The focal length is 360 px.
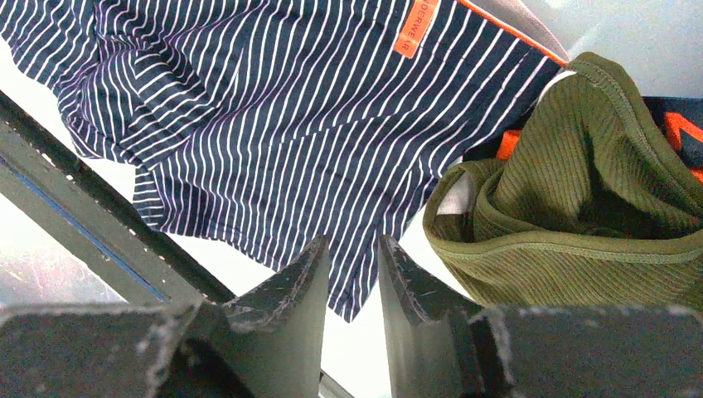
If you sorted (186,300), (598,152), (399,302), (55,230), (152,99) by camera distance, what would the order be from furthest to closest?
(55,230), (186,300), (152,99), (598,152), (399,302)

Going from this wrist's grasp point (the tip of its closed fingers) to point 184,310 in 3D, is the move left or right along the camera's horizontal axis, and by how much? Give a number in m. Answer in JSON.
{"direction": "left", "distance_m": 0.016}

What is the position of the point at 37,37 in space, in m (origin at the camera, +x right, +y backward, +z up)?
(-0.226, -0.253, 0.116)

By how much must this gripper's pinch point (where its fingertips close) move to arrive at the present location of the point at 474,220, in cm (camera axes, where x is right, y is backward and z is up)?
(5.5, -1.1, 0.8)

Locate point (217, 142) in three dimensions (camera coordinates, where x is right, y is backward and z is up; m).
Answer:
(-0.084, -0.219, 0.036)

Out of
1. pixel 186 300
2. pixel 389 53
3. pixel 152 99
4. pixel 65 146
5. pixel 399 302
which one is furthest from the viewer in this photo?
pixel 186 300

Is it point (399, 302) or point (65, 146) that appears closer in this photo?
point (399, 302)

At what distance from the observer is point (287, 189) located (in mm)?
234

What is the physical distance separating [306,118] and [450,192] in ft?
0.280

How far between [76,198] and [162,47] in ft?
0.747

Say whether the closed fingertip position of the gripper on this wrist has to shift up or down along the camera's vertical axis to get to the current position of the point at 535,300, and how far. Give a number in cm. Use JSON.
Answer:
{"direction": "down", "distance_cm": 2.6}

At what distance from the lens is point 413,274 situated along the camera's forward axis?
0.098 m

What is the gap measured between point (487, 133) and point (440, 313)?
108mm

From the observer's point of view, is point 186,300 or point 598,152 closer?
point 598,152

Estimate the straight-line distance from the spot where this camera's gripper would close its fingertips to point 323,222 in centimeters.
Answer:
9.1

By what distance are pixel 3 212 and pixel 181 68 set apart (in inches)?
15.28

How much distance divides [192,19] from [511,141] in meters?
0.181

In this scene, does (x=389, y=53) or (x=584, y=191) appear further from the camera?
(x=389, y=53)

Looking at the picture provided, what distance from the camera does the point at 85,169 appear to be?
1.068ft

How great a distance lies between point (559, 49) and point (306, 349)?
0.149 meters

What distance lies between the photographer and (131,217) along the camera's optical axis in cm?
33.3

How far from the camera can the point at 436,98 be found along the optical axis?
161 mm

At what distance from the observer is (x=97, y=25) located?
222 millimetres

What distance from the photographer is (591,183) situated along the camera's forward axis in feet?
0.440

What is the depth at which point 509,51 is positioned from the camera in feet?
0.460

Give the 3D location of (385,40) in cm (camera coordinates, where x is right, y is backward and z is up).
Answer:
(1.4, -16.3, 7.4)

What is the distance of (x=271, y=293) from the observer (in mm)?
85
